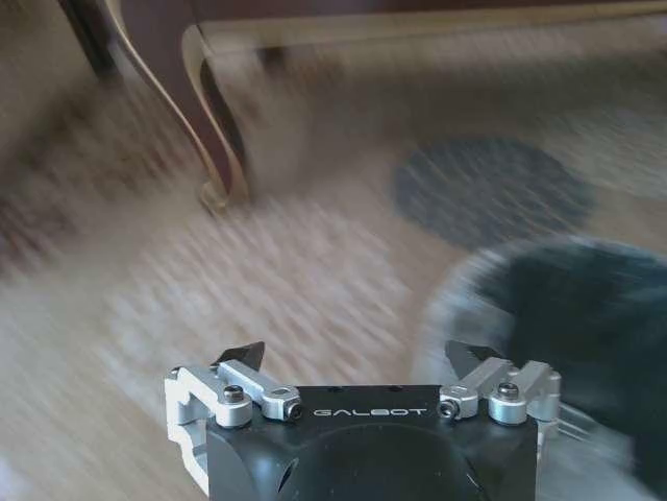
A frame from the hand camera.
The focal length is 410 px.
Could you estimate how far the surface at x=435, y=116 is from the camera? 1034 millimetres
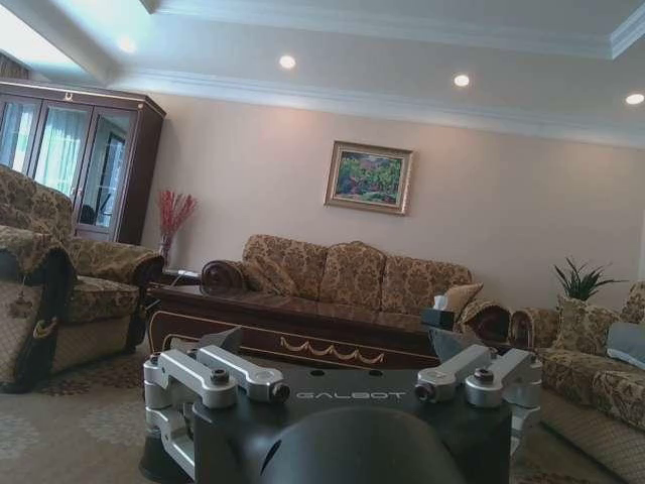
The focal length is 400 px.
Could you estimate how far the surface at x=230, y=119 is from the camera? 4051 millimetres
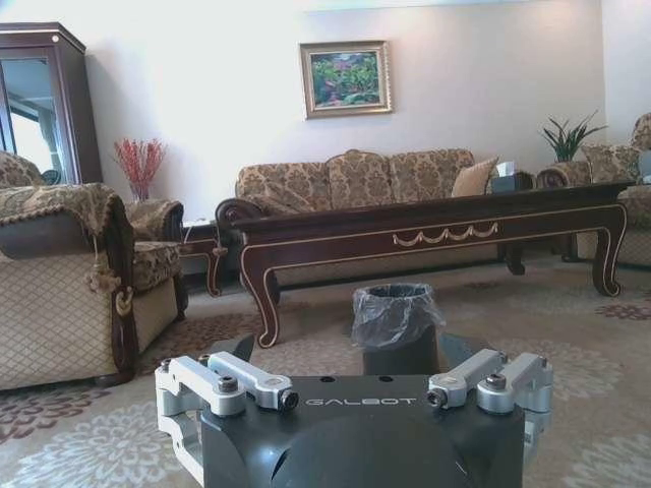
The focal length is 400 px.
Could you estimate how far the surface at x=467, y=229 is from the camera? 1655 millimetres
